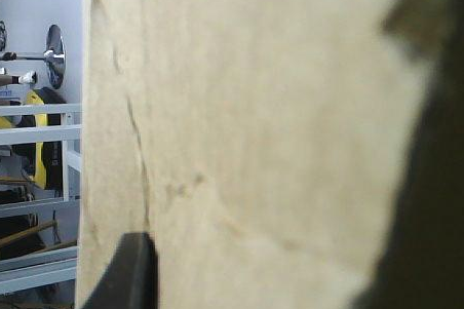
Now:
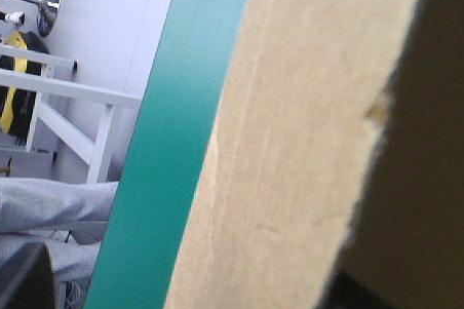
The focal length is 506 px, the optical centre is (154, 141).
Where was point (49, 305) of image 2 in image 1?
on the gripper
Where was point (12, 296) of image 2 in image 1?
on the gripper
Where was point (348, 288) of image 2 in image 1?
on the gripper
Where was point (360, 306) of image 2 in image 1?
on the gripper
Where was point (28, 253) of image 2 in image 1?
on the gripper
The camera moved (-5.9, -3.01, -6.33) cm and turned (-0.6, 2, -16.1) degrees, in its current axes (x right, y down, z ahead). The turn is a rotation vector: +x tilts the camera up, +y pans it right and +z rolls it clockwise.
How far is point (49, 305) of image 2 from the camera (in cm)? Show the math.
In image 1: it moves with the camera, so can't triangulate
Depth by eye ≈ 11.3 cm
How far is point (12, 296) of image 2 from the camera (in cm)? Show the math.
In image 1: it moves with the camera, so can't triangulate
Depth by eye ≈ 9.1 cm
